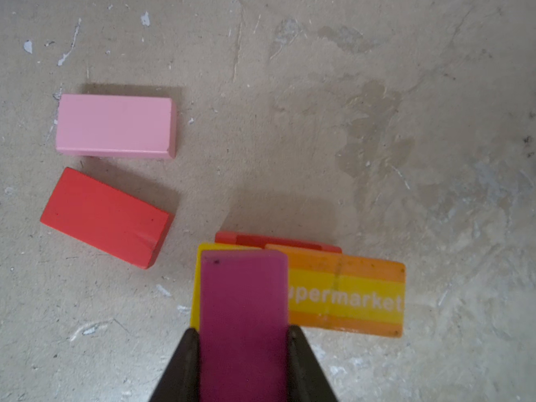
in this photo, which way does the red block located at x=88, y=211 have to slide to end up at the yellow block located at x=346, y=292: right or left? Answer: Right.
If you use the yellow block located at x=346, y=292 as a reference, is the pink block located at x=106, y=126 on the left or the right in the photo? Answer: Left.
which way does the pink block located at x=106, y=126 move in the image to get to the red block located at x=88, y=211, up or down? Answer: Down.
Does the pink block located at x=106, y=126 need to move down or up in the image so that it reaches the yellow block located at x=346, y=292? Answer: Down.
